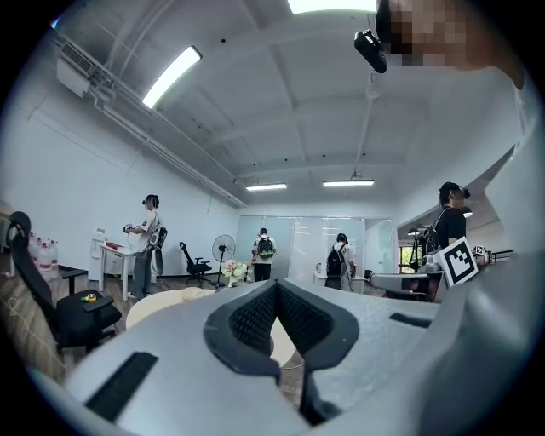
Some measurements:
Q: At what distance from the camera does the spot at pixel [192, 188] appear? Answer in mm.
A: The depth is 3457 mm.
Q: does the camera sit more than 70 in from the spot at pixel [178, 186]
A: yes
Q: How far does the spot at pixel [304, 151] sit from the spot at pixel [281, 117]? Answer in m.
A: They're about 1.21 m apart.
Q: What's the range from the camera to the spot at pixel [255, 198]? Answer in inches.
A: Maybe 204 in.
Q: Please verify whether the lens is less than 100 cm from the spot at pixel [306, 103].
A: no
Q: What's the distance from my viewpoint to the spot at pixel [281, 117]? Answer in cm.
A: It's roughly 236 cm from the lens.
